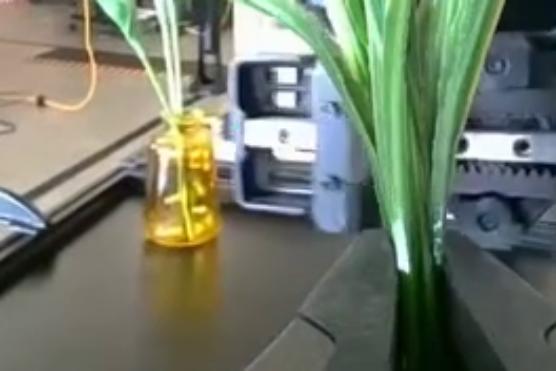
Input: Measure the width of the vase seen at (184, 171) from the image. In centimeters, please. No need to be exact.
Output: Around 6 centimeters across.
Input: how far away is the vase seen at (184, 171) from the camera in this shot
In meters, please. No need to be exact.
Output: Estimated at 0.57 meters.
